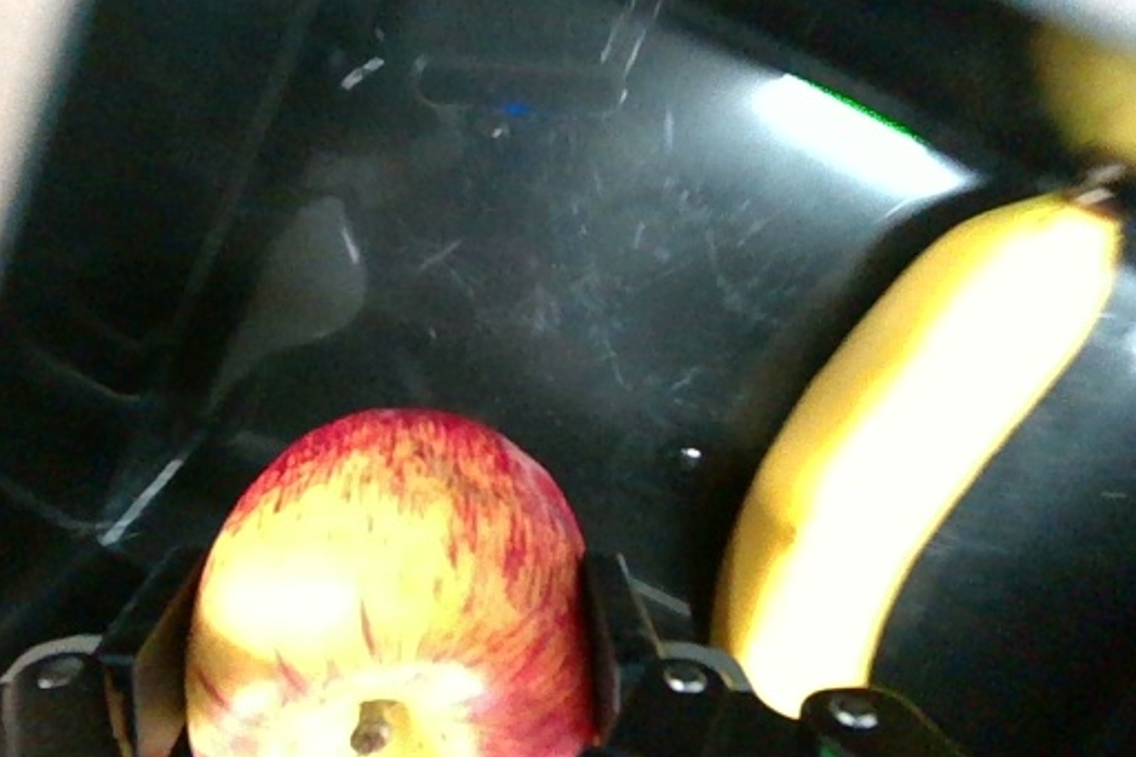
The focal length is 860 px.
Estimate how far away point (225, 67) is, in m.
0.20
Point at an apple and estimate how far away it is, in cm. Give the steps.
Pixel: (389, 649)
Endpoints: (196, 611), (582, 611)
Size in the image = 582 − 196 = 386 px
Physical size ≈ 6.1 cm
Depth = focal length × physical size / size in the image = 860 × 6.1 / 386 = 13.6 cm
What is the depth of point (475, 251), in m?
0.24
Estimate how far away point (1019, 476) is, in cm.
23.6
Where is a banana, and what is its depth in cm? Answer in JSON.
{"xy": [981, 325], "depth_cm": 19.1}
